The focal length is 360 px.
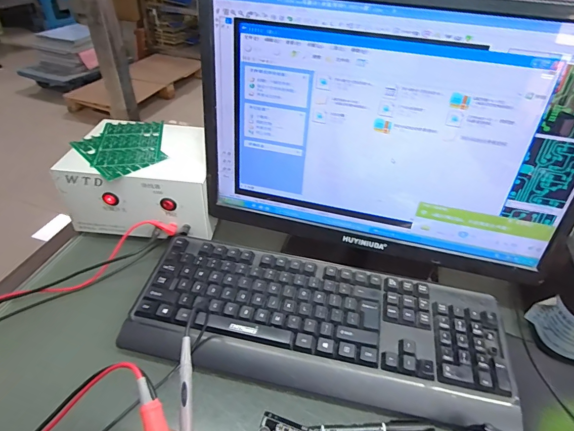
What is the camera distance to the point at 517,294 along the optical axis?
48.3 cm

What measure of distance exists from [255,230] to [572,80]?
0.449 m

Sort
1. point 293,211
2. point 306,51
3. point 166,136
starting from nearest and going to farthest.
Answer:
point 306,51 < point 293,211 < point 166,136

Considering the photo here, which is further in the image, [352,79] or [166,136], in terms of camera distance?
[166,136]

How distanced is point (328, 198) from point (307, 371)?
0.661 feet

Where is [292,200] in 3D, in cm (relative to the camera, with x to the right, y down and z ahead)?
(0.7, -2.0, 46.9)

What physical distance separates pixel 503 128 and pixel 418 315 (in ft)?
0.750

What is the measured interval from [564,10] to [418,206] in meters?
0.227

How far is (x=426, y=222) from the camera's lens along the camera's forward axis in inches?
16.93

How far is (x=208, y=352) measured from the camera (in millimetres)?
407

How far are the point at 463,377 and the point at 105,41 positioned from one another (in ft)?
2.109

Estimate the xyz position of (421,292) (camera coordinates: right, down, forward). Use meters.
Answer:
(0.170, 0.096, 0.448)

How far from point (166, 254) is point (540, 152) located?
45.5 cm

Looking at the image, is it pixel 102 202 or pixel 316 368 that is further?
pixel 102 202

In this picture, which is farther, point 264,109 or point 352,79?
point 264,109

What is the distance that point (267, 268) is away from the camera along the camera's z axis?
469 millimetres

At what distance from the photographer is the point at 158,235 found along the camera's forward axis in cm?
51.8

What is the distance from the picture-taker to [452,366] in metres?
0.386

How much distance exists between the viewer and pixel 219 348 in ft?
1.342

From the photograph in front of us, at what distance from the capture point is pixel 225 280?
0.456 metres

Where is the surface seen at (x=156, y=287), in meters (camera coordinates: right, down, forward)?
(-0.160, 0.088, 0.451)

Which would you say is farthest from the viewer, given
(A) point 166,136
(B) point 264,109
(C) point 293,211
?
(A) point 166,136

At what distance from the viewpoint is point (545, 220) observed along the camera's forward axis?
393 millimetres
